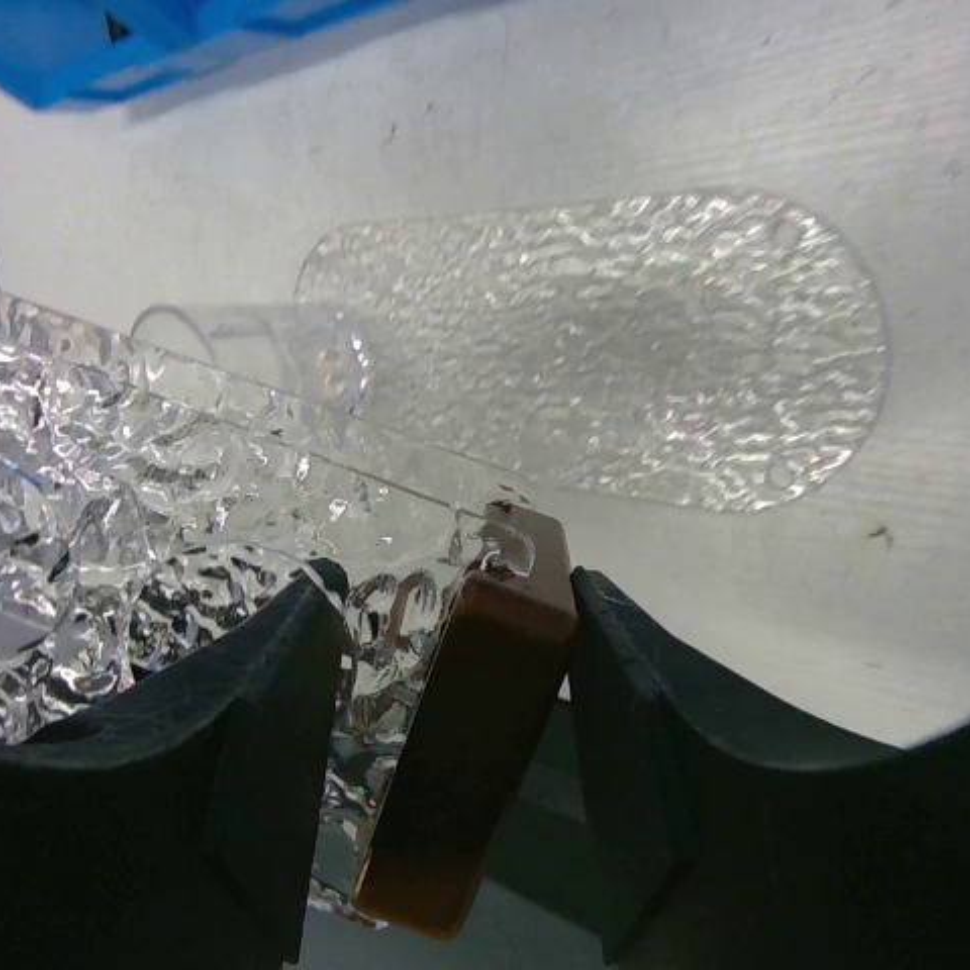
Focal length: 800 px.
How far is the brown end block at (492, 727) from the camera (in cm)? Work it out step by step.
Actual span ≈ 1.9 cm
Endpoints: (420, 703), (537, 743)
Apparent span = √((537 - 420)² + (743 - 703)²) = 124 px
Distance = focal length × actual span / apparent span = 800 × 1.9 / 124 = 12.3 cm
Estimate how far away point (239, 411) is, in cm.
18.5
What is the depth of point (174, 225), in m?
0.482
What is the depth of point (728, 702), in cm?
8.2
